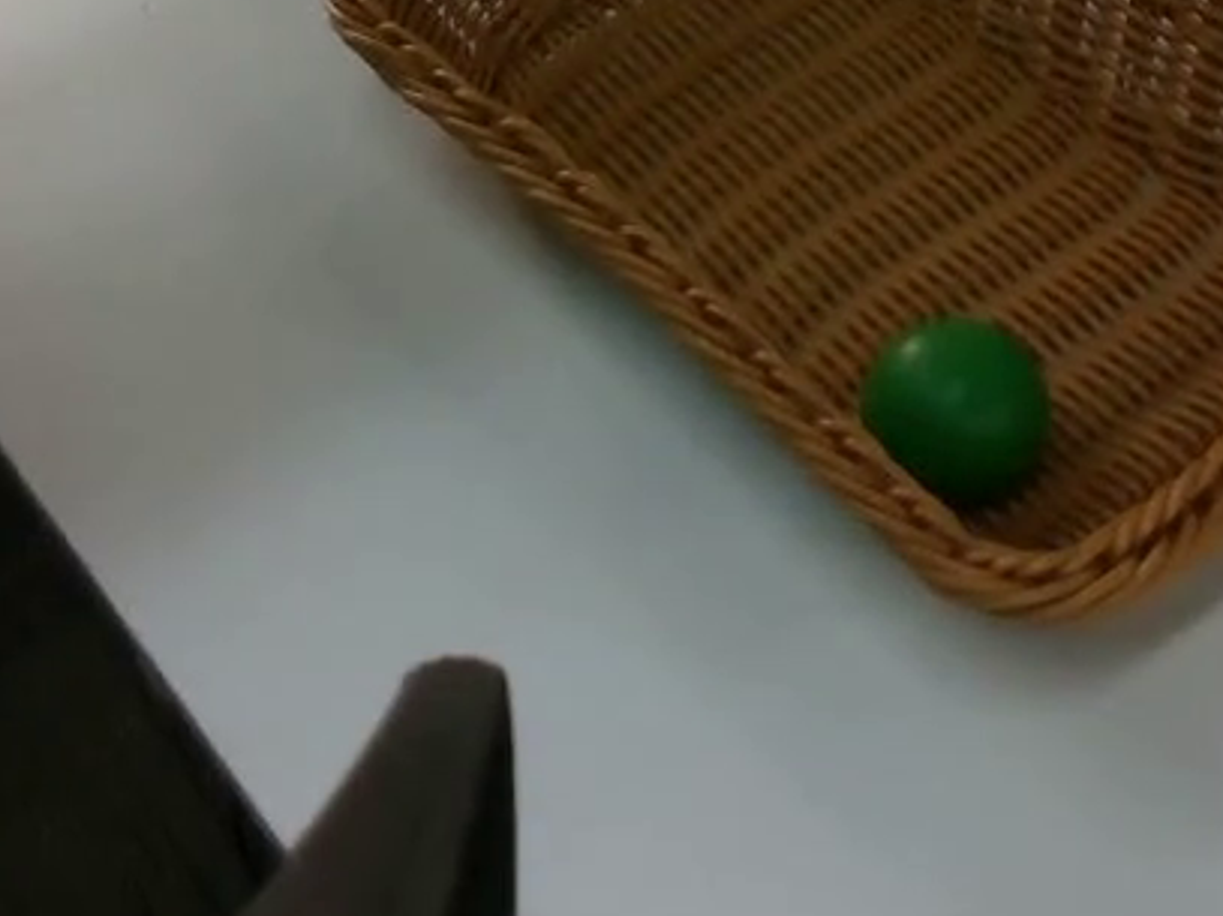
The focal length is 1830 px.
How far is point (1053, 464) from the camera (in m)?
0.463
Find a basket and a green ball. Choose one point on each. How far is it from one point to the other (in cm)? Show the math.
Basket: at (845, 61), depth ≈ 56.3 cm
Green ball: at (951, 391), depth ≈ 44.2 cm
Gap in the image plane ≈ 9.6 cm
Depth gap = 56.3 - 44.2 = 12.1 cm
Distance = √(gap in the image plane² + depth gap²) = √(9.6² + 12.1²) = 15.4 cm
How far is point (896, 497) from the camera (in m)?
0.418
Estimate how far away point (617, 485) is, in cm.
47.4
